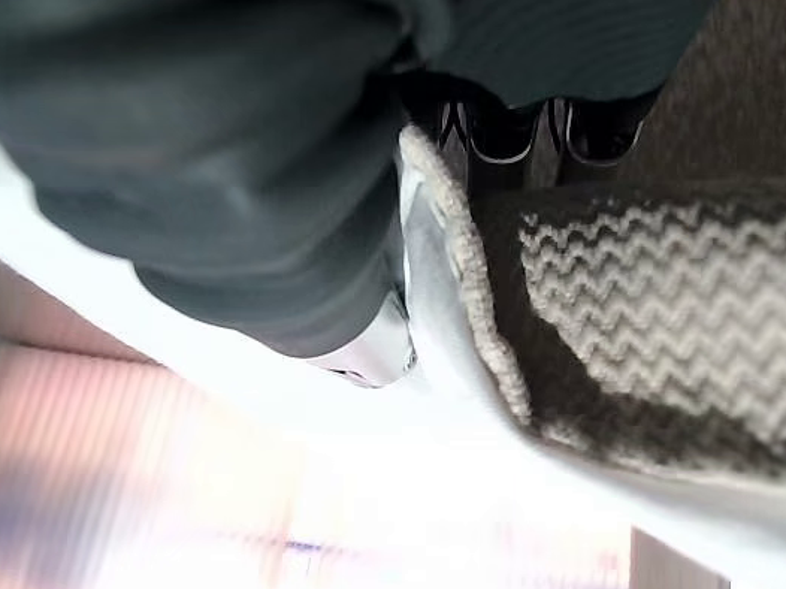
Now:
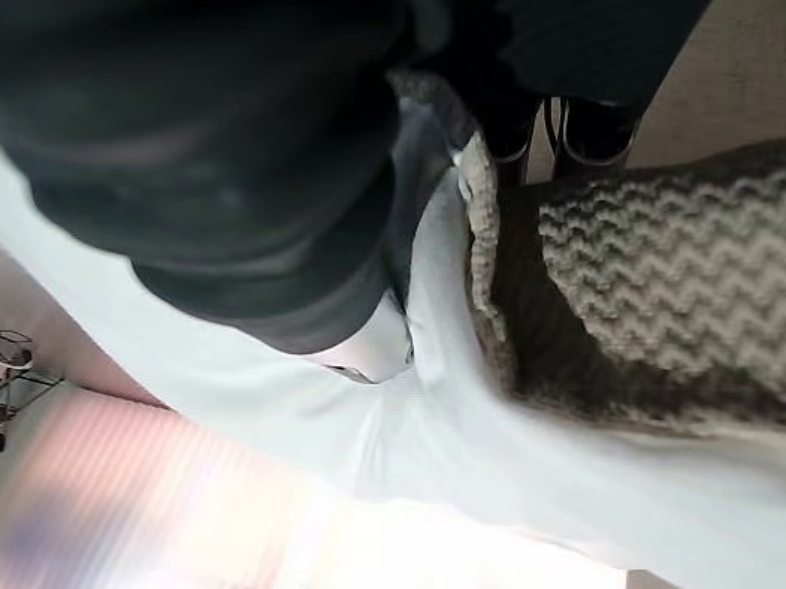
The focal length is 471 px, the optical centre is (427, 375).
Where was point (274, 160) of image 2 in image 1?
moved
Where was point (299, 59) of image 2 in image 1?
on the gripper
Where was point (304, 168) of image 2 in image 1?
moved
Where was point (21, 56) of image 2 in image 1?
on the gripper
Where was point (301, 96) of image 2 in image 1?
moved
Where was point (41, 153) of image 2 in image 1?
on the gripper
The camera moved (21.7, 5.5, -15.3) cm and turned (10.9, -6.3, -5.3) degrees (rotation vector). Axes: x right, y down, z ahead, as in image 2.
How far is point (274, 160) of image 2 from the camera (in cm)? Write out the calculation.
Match in image 1: it moved, so can't triangulate
Estimated depth ≈ 12.0 cm
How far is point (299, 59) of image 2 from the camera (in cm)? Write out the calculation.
Match in image 1: it moves with the camera, so can't triangulate
Estimated depth ≈ 10.7 cm
